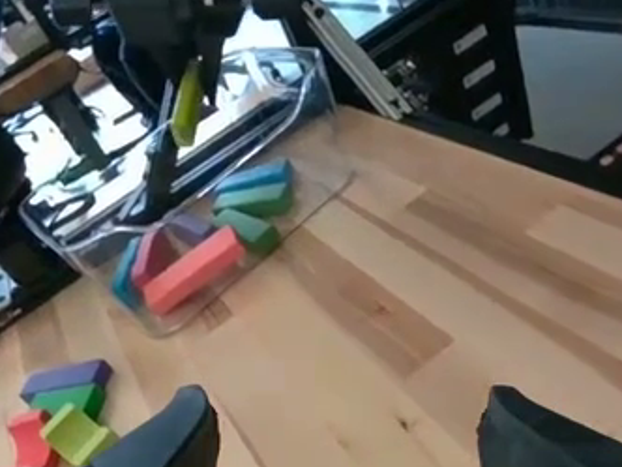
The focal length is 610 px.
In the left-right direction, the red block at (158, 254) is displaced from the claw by five inches left.
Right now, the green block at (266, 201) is seventeen inches from the gripper tips.
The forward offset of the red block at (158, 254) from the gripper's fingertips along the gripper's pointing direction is sixteen inches.
